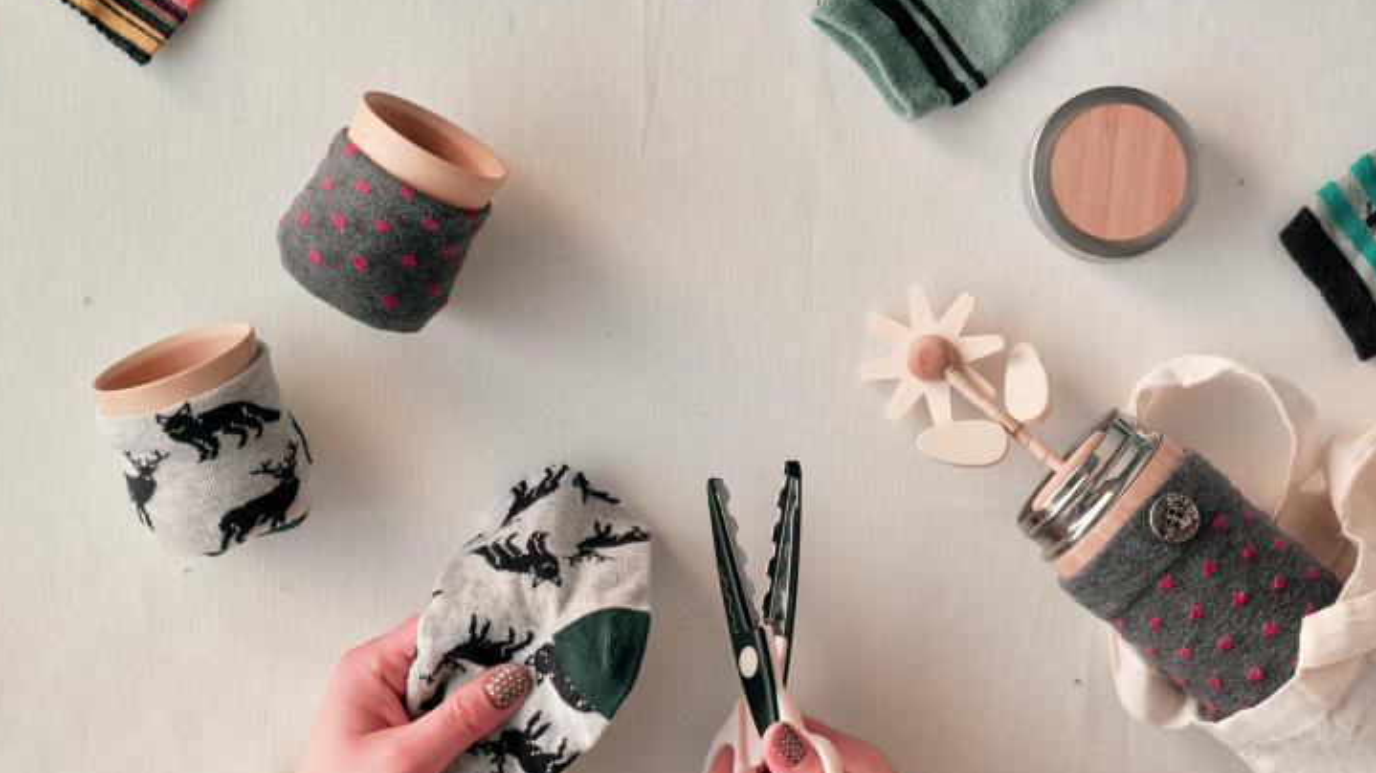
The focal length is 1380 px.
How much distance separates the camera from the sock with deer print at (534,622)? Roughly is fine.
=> roughly 551 millimetres
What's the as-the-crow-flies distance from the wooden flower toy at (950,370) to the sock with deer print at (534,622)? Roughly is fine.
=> roughly 199 millimetres
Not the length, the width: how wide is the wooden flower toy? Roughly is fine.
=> roughly 56 millimetres
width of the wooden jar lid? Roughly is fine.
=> roughly 72 millimetres
